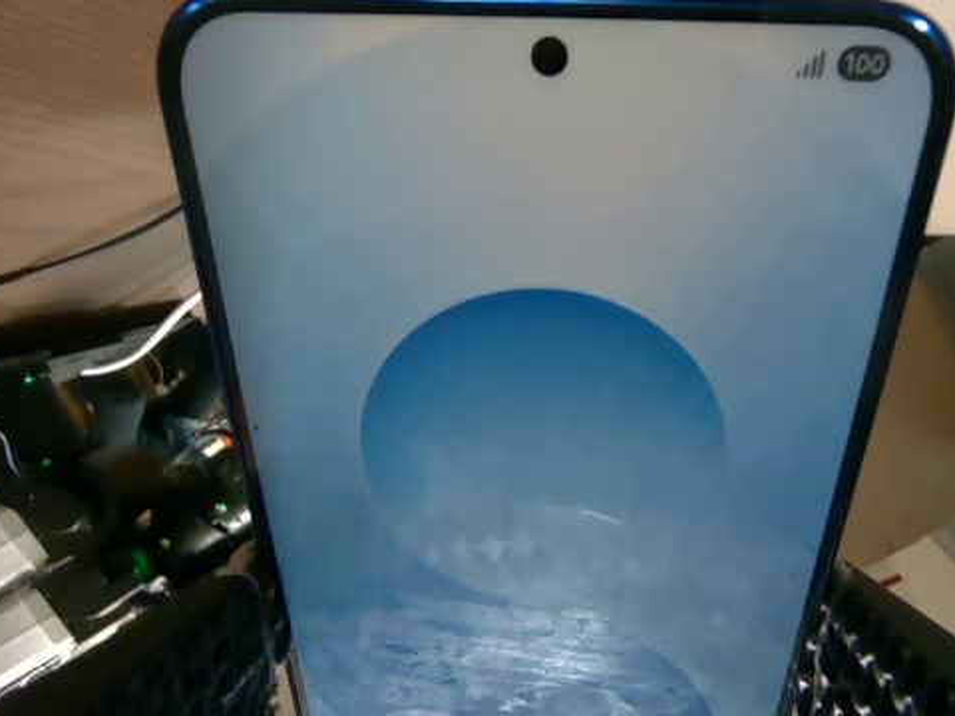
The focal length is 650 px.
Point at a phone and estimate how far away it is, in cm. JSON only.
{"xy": [556, 209], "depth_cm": 6.7}
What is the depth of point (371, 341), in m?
0.075
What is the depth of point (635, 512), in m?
0.084
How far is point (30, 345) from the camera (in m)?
0.452
